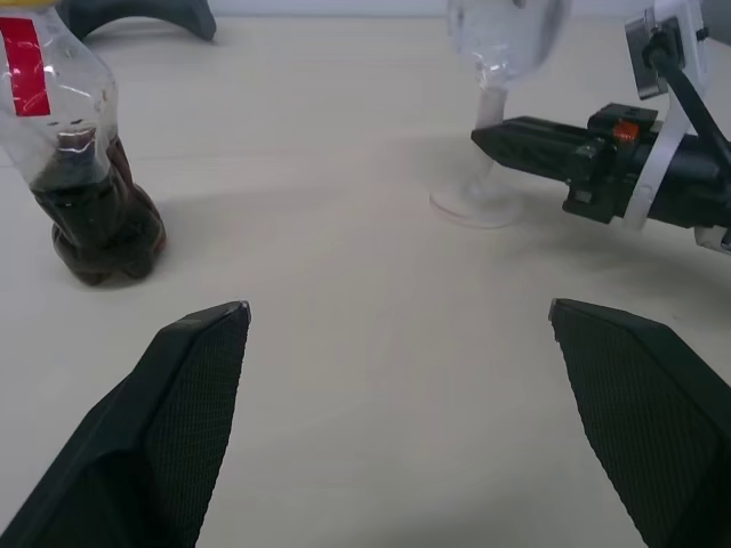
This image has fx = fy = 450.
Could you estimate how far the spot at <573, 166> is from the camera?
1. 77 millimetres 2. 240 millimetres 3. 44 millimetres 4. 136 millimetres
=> 2.
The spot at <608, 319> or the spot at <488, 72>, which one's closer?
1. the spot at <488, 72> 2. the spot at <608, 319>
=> 2.
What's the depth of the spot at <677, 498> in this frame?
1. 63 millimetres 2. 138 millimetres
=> 1.
